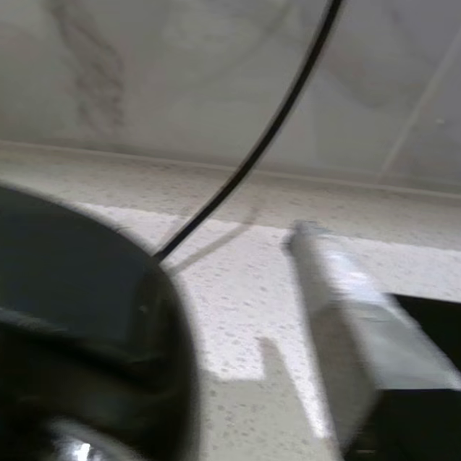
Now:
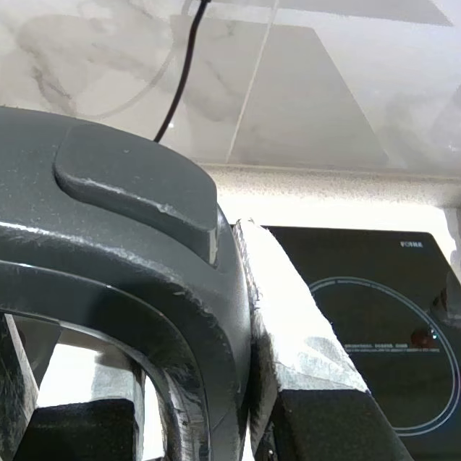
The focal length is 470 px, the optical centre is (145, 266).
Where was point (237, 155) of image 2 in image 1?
[400, 171]
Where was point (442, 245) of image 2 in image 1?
out of view
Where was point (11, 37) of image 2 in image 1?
out of view
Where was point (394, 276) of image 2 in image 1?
out of view
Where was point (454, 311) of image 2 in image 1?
out of view
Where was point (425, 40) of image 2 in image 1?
out of view
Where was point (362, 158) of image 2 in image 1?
out of view
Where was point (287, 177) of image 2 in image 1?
out of view
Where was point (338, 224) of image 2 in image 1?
out of view
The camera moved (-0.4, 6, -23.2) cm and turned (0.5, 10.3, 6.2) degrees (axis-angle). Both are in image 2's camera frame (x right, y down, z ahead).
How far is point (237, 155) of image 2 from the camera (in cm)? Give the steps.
Same point in image 1: (400, 171)
Lens distortion: small
Without the rotation = (400, 171) rotated by (-0.5, -10.3, -6.2) degrees = (289, 161)
Disparity in x = 289 - 237 = 52 px
Pixels from centre = 289 - 145 = 144 px
Depth = (focal length × move right - pixels from centre × move ahead) / disparity = (470 × (-0.4) - 144 × (-23.2)) / 52 = (-188 - (-3340.8)) / 52 = 3152.8 / 52 = 60.6 cm
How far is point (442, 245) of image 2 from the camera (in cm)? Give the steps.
Same point in image 1: out of view, so can't triangulate
Estimated depth ≈ 62.9 cm
